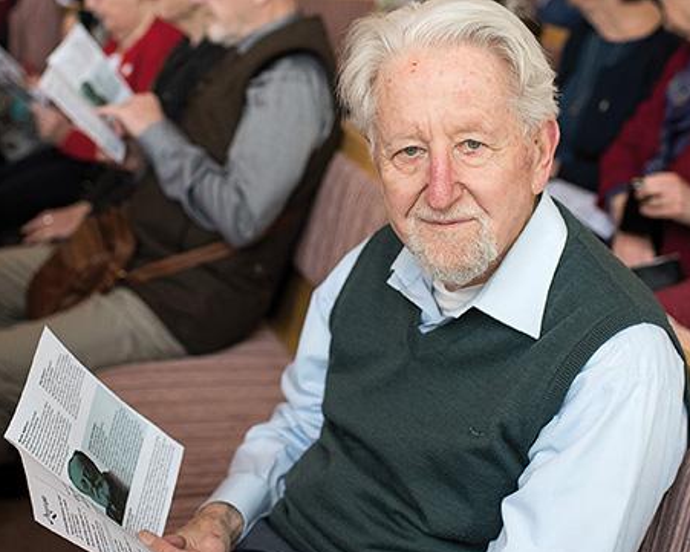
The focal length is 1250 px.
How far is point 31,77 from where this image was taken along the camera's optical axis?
4799 millimetres

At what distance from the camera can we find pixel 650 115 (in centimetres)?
333

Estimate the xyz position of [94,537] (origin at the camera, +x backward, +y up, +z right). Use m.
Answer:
(-1.52, -0.32, -0.30)

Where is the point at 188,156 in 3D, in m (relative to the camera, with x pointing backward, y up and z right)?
(-2.90, 0.28, -0.36)

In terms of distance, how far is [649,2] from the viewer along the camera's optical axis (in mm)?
3699

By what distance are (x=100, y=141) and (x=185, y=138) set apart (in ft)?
0.96

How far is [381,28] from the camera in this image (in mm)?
1702

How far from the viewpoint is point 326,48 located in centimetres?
294

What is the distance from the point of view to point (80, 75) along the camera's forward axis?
3208 millimetres

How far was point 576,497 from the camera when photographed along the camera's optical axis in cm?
150

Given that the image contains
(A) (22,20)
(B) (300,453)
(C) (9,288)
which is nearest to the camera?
(B) (300,453)

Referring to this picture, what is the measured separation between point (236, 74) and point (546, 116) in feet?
4.49

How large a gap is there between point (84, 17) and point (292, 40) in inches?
88.8

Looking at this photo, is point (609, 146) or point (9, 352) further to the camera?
point (609, 146)

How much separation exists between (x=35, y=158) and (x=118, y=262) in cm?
153

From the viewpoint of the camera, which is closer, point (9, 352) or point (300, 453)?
point (300, 453)

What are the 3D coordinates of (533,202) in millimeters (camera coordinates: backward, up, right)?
(-1734, 102, 262)

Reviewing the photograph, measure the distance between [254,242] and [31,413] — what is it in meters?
1.38

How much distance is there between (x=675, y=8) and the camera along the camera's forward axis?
10.1 ft

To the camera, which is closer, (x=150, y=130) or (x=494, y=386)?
(x=494, y=386)

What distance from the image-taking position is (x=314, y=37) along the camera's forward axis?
9.58 ft

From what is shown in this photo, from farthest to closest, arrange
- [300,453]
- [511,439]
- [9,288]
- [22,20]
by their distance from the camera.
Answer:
[22,20], [9,288], [300,453], [511,439]

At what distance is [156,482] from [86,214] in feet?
6.41
